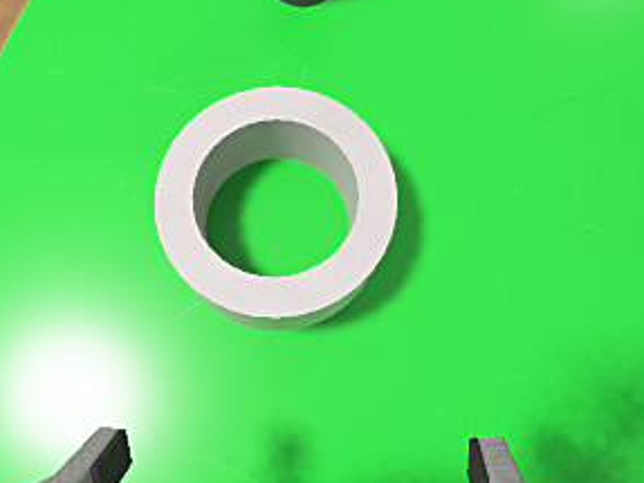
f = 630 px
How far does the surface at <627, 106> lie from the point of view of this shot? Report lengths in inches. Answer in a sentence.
The surface at <627, 106> appears at a camera distance of 14.4 inches.

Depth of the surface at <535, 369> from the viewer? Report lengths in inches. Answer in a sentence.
From the viewpoint of this photo, the surface at <535, 369> is 12.5 inches away.

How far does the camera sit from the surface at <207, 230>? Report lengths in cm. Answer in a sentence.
From the lens, the surface at <207, 230> is about 32.9 centimetres away.

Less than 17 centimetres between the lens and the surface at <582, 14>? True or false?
false

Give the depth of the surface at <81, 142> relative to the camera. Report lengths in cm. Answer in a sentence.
The distance from the camera to the surface at <81, 142> is 33.9 centimetres.

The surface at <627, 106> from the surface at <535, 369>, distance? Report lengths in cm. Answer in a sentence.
The vector from the surface at <627, 106> to the surface at <535, 369> has a length of 18.2 centimetres.

